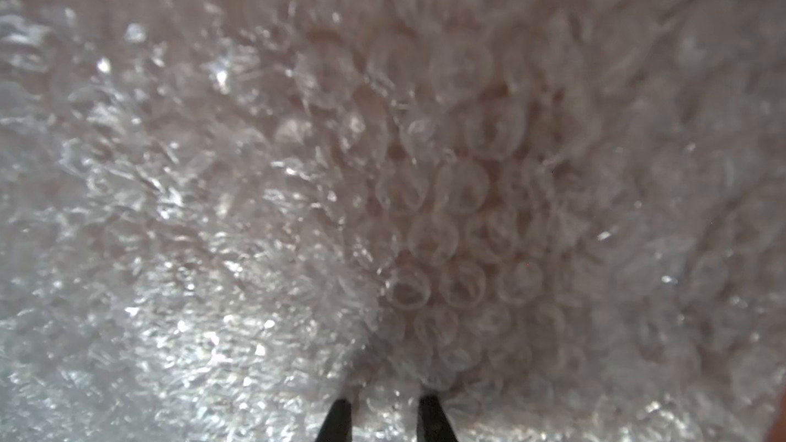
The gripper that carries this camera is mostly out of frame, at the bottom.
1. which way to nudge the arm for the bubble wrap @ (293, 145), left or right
Left.
